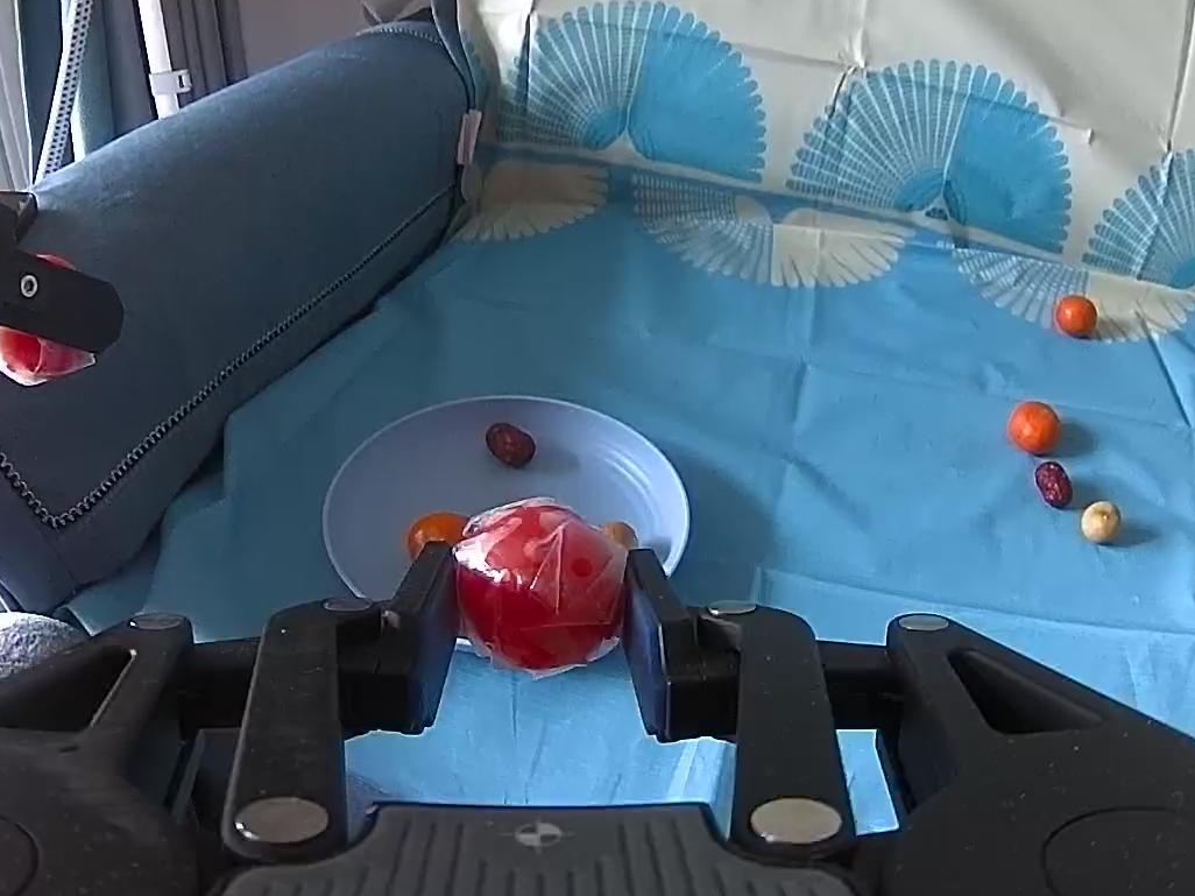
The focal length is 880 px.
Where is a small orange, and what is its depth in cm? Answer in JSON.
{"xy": [1031, 427], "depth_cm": 50.8}
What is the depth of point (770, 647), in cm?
8.7
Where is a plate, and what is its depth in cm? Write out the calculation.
Pixel: (430, 464)
Edges: (323, 508), (678, 476)
Size in pixels = sqrt((678 - 323)^2 + (508 - 476)^2) = 356 px
True size: about 19.5 cm
Depth = focal length * true size / size in pixels = 880 * 19.5 / 356 = 48.2 cm
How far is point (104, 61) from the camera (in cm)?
90.0
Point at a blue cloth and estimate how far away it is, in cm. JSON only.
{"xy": [838, 385], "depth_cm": 59.0}
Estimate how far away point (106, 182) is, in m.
0.504
